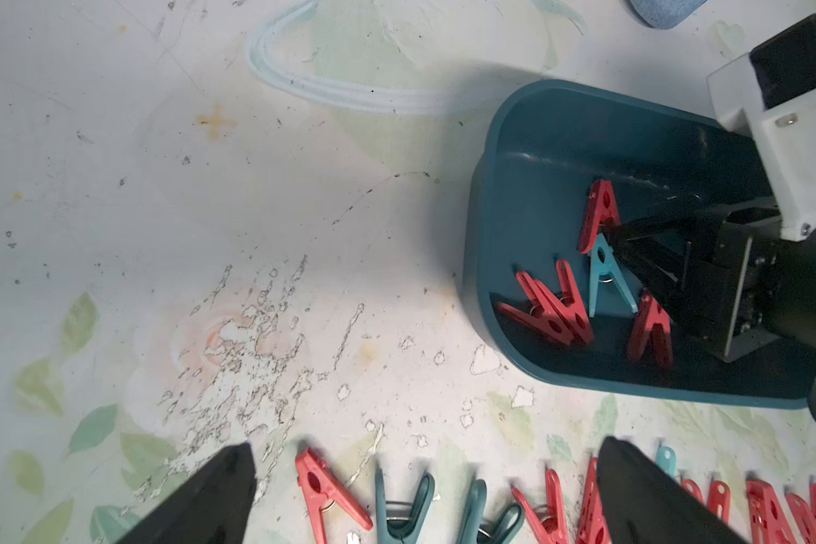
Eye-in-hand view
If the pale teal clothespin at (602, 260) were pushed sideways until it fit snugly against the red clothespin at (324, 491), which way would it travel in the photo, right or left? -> left
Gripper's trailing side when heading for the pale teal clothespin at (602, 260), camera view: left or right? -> left
